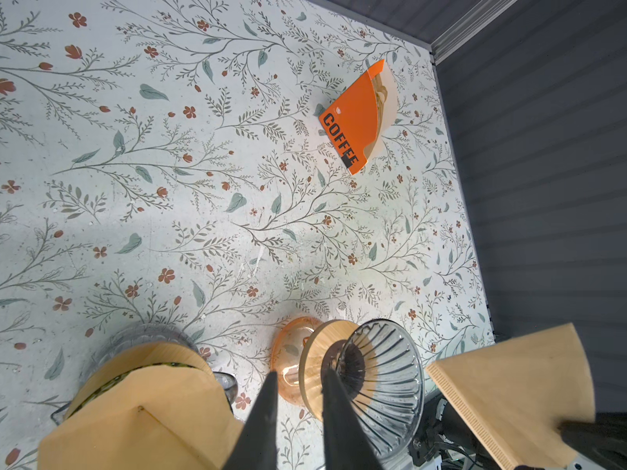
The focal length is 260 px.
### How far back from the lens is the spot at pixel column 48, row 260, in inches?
about 9.6 inches

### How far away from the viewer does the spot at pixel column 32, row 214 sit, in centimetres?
about 24.3 centimetres

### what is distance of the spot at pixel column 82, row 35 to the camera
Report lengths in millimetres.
about 289 millimetres

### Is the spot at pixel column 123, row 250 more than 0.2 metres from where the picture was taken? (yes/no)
yes

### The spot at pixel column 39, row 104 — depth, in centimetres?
about 26.0 centimetres

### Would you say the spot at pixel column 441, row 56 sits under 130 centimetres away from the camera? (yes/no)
yes

